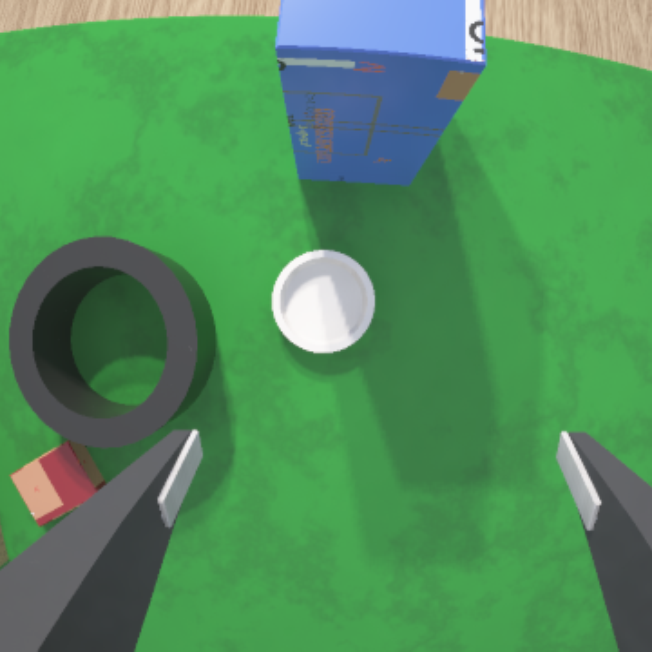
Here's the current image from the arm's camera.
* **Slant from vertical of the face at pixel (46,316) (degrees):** 1
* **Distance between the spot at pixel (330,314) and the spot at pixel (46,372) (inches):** 6.3
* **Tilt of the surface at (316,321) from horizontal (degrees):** 0
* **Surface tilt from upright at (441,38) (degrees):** 90
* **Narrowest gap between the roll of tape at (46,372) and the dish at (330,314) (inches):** 1.4
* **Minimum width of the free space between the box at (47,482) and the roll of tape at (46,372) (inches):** 0.6
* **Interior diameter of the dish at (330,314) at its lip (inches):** 1.9
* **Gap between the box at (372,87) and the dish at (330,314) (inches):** 1.6
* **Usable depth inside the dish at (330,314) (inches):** 0.4
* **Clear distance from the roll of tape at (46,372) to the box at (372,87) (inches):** 3.2
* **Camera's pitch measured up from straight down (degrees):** 1
